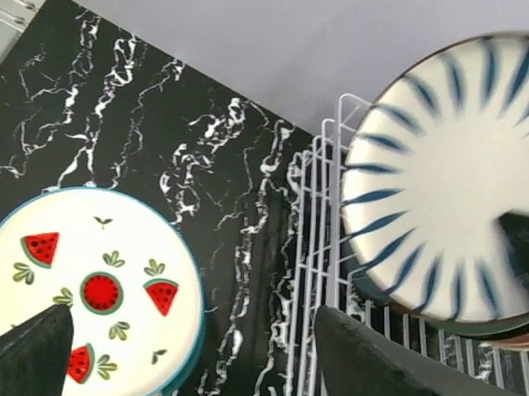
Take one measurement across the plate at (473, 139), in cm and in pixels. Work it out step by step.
True size ≈ 20.6 cm
Edges: (463, 42), (463, 321)
Size in the image = 321 - 42 = 279 px
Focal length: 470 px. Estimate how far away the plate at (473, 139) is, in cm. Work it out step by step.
Depth = focal length * true size / size in the image = 470 * 20.6 / 279 = 34.7 cm
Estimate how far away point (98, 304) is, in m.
0.427
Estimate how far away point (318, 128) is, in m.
0.659
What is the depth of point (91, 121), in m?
0.526
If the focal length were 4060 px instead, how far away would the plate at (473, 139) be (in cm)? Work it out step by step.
Depth = focal length * true size / size in the image = 4060 * 20.6 / 279 = 299.8 cm
